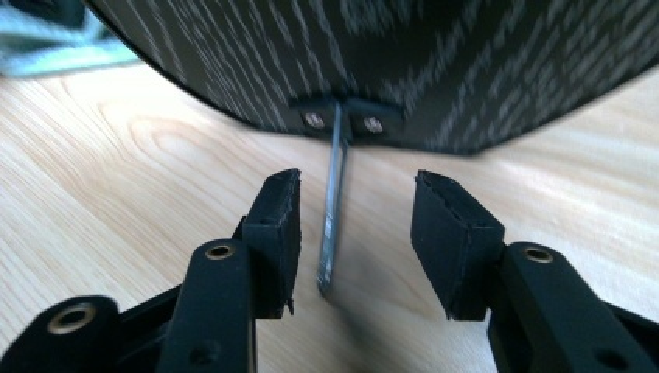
From where this photo was taken, how far away is the stem, in centimetres? Answer in a sentence. I'd say 13.7cm.
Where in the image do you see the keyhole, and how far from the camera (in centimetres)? This photo doesn't show any keyhole.
